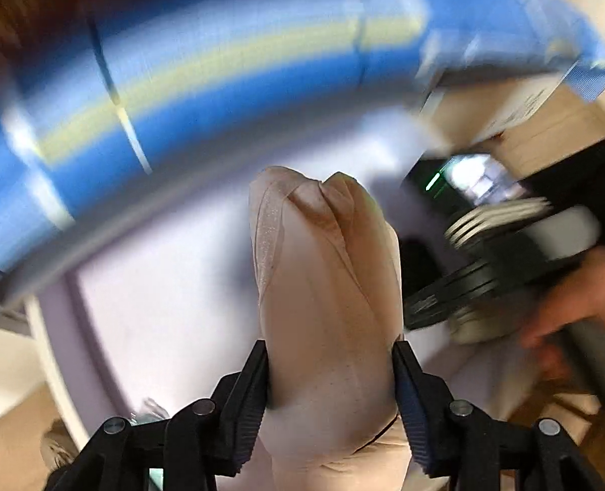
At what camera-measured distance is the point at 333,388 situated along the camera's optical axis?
9.3 cm

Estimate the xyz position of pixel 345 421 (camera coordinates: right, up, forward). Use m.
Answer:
(0.013, -0.059, 0.091)

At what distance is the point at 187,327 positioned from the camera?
408 mm

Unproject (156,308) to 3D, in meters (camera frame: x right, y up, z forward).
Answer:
(-0.217, -0.090, 0.415)

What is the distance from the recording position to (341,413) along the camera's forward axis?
91mm

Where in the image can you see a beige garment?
(328, 307)

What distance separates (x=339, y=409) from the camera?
0.300 feet

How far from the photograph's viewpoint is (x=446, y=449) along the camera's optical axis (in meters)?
0.054

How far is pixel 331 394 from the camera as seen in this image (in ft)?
0.303

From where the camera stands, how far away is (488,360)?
0.389 metres

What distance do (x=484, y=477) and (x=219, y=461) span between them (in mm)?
58

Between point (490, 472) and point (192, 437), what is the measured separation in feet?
0.216

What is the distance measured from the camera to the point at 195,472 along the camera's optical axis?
0.048m

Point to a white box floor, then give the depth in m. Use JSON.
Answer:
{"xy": [162, 292], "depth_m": 0.425}
